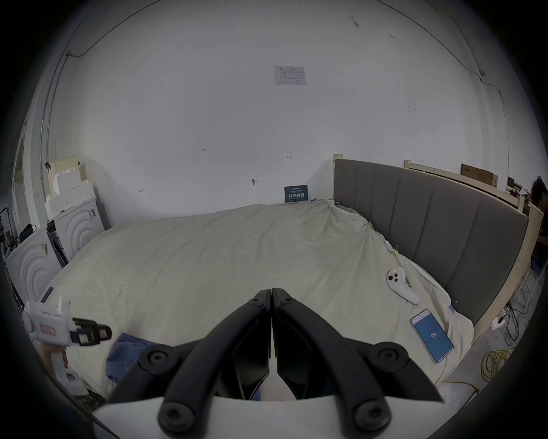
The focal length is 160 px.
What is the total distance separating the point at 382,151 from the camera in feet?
3.682

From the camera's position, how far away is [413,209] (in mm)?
408

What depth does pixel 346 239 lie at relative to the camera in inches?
24.12

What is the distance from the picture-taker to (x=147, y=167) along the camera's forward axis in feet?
3.308

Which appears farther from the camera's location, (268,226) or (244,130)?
(244,130)

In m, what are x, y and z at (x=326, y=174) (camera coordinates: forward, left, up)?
(1.169, -0.402, 0.350)

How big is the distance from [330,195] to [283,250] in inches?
32.25

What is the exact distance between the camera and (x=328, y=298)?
14.90 inches

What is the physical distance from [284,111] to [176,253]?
3.597ft

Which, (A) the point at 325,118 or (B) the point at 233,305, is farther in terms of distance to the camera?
(A) the point at 325,118

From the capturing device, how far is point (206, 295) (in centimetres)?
42.3

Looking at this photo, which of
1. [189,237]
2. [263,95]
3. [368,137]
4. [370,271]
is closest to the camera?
[370,271]

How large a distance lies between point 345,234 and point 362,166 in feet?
1.202

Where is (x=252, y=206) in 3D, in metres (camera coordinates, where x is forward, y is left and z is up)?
(1.148, 0.159, 0.095)

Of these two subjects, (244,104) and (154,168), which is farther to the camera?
(154,168)

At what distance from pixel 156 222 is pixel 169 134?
677mm

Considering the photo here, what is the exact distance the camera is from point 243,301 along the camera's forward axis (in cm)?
40.4

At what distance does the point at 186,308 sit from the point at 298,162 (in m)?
1.089

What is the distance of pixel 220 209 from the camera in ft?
3.927

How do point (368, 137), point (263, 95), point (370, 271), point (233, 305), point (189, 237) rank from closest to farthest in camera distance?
point (233, 305), point (370, 271), point (189, 237), point (263, 95), point (368, 137)

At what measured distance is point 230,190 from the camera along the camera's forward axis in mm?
1156

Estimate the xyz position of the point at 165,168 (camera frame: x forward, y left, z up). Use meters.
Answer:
(1.035, 0.847, 0.399)

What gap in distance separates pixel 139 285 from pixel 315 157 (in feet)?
4.159
